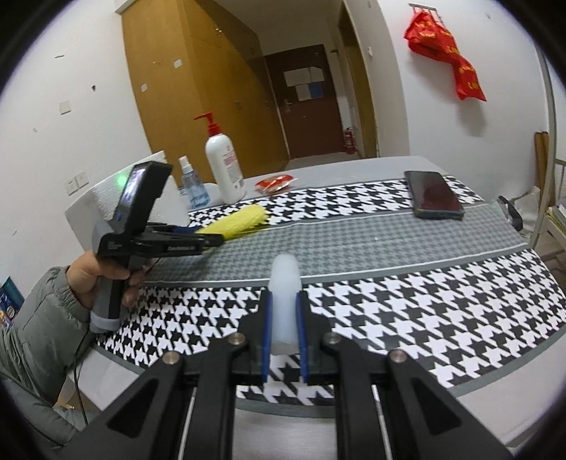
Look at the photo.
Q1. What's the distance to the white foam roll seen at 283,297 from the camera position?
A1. That's 0.120 meters.

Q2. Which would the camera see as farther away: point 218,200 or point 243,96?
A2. The farther one is point 243,96.

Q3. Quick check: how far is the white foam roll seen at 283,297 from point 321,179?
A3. roughly 0.361 meters

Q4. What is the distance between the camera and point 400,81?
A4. 0.842 meters from the camera.

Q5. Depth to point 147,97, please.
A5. That's 1.153 meters.

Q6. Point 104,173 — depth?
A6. 1.005 meters from the camera.

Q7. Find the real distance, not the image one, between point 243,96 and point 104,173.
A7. Around 1.597 meters.

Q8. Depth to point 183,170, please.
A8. 0.441 meters from the camera.

